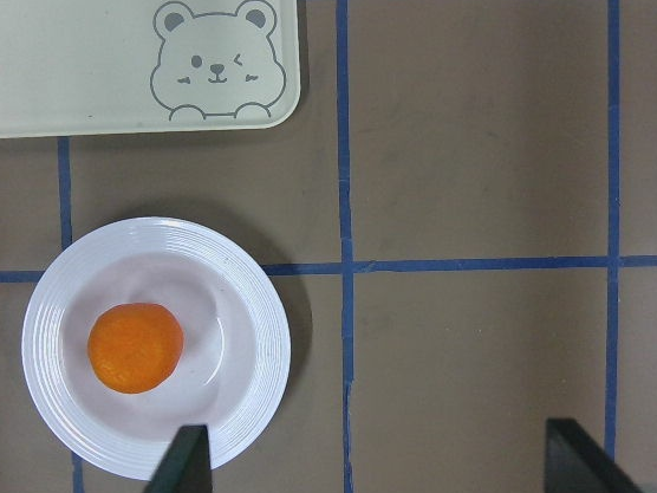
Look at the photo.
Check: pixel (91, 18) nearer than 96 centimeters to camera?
Yes
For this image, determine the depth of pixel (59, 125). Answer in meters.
About 0.474 meters
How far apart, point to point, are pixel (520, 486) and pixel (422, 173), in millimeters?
About 301 millimeters
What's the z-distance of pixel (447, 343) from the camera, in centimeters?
About 49.6 centimeters
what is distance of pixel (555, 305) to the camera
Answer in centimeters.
About 49.3 centimeters
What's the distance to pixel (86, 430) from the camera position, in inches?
About 18.7 inches
